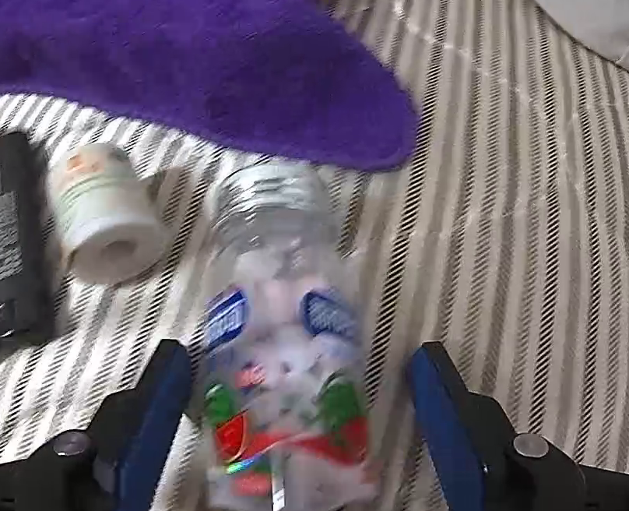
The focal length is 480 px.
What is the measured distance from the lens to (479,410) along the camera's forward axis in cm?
8.8

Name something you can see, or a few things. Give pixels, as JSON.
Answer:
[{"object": "clear plastic candy bottle", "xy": [288, 361]}]

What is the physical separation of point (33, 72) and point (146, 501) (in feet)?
0.510

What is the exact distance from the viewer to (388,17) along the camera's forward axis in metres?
0.183

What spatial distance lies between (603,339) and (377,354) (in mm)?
72

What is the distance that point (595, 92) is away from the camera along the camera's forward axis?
0.168 metres

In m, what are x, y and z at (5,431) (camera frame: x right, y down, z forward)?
(-0.090, 0.054, 0.113)

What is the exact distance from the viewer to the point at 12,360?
4.83 inches

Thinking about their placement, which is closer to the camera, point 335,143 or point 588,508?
point 588,508

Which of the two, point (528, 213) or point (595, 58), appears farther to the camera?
point (595, 58)

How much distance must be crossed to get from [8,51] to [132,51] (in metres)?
0.061

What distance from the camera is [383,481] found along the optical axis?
4.42 inches

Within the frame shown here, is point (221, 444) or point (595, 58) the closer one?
point (221, 444)

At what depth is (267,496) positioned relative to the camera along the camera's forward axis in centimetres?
8.9

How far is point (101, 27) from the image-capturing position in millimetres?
128

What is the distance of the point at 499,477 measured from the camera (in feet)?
0.235

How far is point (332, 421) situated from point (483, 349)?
0.179 feet

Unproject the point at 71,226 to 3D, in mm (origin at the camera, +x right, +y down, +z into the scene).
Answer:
(-62, -7, 112)
